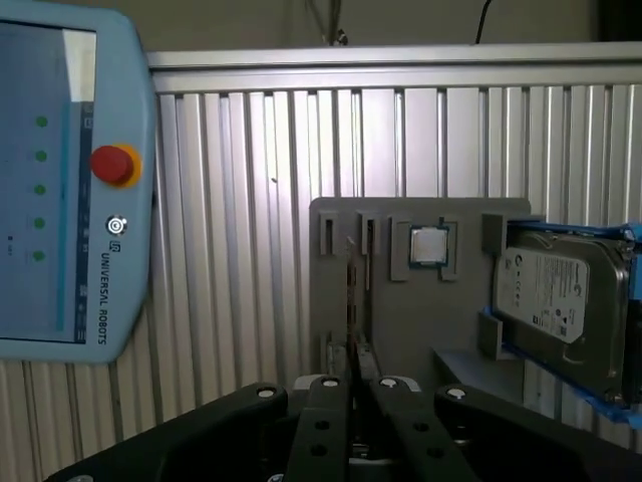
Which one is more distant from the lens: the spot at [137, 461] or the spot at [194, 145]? spot at [194, 145]
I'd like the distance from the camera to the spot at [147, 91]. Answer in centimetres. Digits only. 32.2
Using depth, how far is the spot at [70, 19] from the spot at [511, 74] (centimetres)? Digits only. 37.5
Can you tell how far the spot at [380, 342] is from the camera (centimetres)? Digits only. 37.0
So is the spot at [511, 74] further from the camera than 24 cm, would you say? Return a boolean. True
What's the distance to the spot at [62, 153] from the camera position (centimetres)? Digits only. 32.3
